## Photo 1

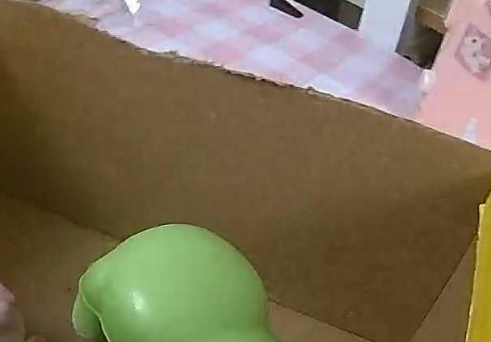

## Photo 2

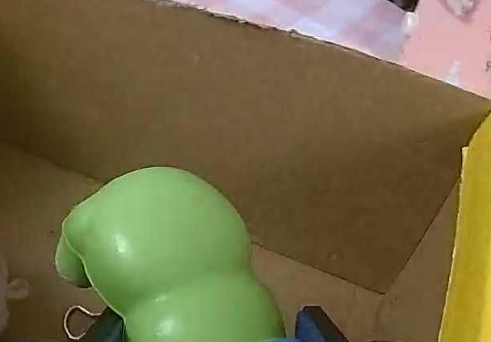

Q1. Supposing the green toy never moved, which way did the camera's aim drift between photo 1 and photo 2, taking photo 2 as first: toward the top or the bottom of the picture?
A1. the top

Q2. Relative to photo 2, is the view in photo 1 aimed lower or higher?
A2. higher

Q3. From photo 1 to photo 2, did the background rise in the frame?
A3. yes

